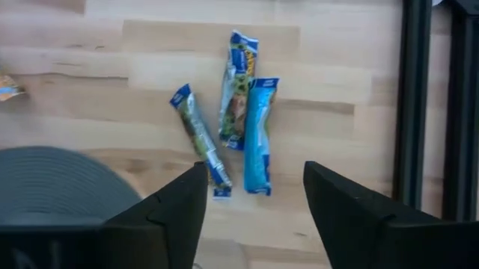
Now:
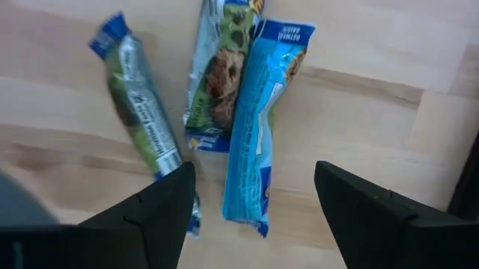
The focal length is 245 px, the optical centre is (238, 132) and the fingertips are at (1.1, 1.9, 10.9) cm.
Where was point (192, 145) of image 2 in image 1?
[224, 144]
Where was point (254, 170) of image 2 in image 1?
[258, 155]
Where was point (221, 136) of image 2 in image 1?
[239, 139]
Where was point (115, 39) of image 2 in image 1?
[184, 95]
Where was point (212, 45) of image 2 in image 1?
[230, 94]
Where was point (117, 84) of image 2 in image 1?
[186, 116]
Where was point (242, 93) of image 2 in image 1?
[248, 114]
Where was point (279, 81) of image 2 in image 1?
[266, 106]
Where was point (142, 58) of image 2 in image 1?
[197, 104]
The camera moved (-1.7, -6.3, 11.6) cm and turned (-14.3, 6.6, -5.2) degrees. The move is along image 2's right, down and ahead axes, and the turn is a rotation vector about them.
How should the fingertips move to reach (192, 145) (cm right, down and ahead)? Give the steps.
Same point in image 1: (224, 144)
Lens distortion: small
With the camera's turn undone = (224, 144) rotated by (14.3, -6.6, 5.2) degrees = (196, 79)
Parallax in y = 79 − 145 = -66 px
Pixels from centre = 79 − 132 = -53 px
Depth = (focal length × move down − pixels from centre × move ahead) / parallax = (245 × (-6.3) − (-53) × 11.6) / (-66) = (-1543.5 − (-614.8)) / (-66) = -928.7 / (-66) = 14.1 cm
Right of the camera = (x − centre x) × depth / focal length = (192 − 238) × 14.1 / 245 = -2.6 cm
Down from the camera = (y − centre y) × depth / focal length = (145 − 132) × 14.1 / 245 = 0.7 cm
From the fingertips = (right, down, depth) − fingertips = (-2.6, 0.7, 14.1) − (1.1, 1.9, 10.9) = (-3.7, -1.2, 3.2) cm
Between the fingers? no
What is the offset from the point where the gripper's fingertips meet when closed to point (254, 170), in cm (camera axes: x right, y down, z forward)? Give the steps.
Same point in image 1: (258, 155)
Lens distortion: small
With the camera's turn undone = (258, 155) rotated by (14.3, -6.6, 5.2) degrees = (230, 94)
Parallax in y = 94 − 170 = -76 px
Pixels from centre = 94 − 132 = -38 px
Depth = (focal length × move down − pixels from centre × move ahead) / parallax = (245 × (-6.3) − (-38) × 11.6) / (-76) = (-1543.5 − (-440.8)) / (-76) = -1102.7 / (-76) = 14.5 cm
Right of the camera = (x − centre x) × depth / focal length = (254 − 238) × 14.5 / 245 = 0.9 cm
Down from the camera = (y − centre y) × depth / focal length = (170 − 132) × 14.5 / 245 = 2.2 cm
From the fingertips = (right, down, depth) − fingertips = (0.9, 2.2, 14.5) − (1.1, 1.9, 10.9) = (-0.2, 0.3, 3.6) cm
Between the fingers? no
